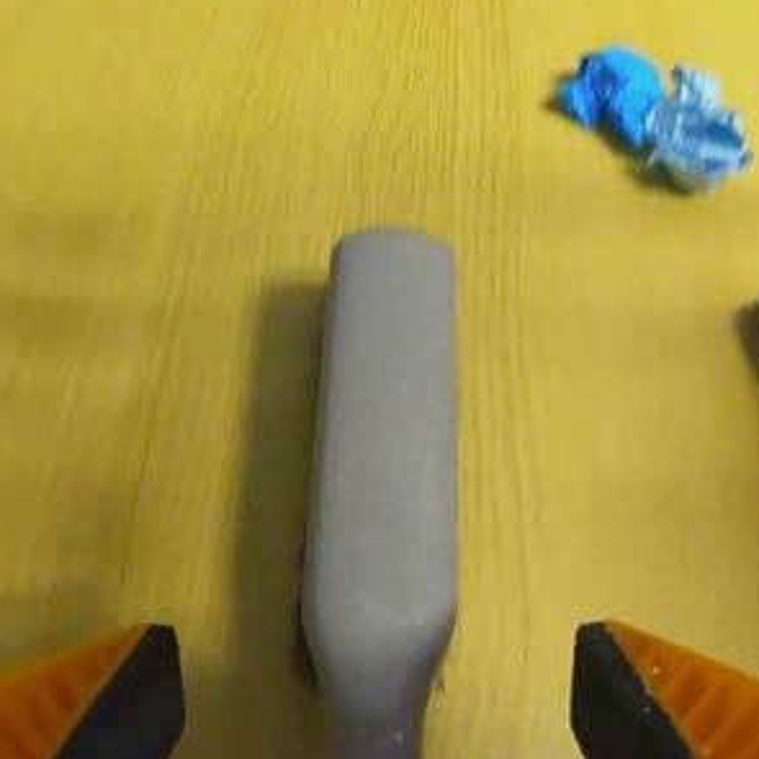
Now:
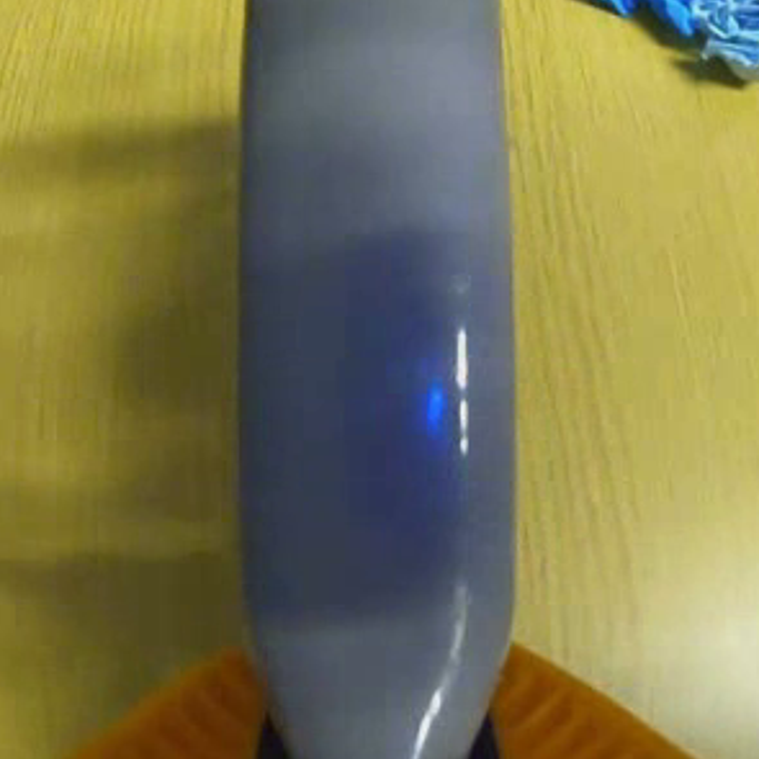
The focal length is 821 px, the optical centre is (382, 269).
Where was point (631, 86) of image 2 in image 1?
[584, 186]
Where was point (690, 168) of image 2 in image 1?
[626, 258]
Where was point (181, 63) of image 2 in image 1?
[200, 118]
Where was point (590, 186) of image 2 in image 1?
[533, 261]
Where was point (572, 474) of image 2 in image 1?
[479, 497]
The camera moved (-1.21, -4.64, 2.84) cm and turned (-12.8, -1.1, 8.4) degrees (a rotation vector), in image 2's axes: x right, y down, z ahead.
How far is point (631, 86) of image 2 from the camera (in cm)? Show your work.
Match in image 1: (584, 186)
Lens distortion: too large to triangulate
Estimated depth ≈ 27.3 cm
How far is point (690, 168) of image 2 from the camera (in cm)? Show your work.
Match in image 1: (626, 258)
Lens distortion: too large to triangulate
Estimated depth ≈ 25.8 cm
